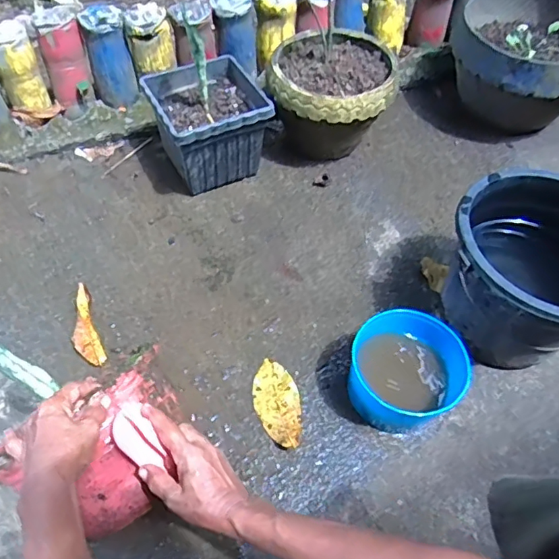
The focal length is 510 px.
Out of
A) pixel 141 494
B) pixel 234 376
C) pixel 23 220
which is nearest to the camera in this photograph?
pixel 141 494

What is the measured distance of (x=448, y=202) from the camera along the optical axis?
104.7cm

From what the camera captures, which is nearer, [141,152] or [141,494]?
[141,494]

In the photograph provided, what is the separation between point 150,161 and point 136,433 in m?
0.72

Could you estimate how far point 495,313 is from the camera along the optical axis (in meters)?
0.74

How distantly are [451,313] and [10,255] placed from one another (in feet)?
2.57

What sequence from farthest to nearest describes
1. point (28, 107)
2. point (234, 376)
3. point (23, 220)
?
point (28, 107) > point (23, 220) > point (234, 376)

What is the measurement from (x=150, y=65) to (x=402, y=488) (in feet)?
3.21

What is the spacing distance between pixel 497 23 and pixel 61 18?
96.4 cm

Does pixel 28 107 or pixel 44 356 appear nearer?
pixel 44 356

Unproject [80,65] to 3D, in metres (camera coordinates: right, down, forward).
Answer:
(-0.425, -0.453, 1.099)

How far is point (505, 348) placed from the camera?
779 mm

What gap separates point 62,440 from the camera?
0.43 m

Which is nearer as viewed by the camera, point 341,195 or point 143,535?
point 143,535

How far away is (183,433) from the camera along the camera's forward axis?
0.52 meters

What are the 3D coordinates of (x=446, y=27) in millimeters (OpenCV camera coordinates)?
(402, -608, 1287)

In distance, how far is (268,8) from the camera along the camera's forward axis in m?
1.15

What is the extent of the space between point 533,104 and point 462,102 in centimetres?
17.3

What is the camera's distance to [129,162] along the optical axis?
107.5 centimetres

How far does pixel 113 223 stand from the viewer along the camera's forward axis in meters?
0.98

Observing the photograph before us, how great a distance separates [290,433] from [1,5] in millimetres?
1485

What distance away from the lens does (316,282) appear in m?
0.92

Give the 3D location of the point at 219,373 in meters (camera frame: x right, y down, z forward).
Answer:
(-0.097, 0.153, 0.805)
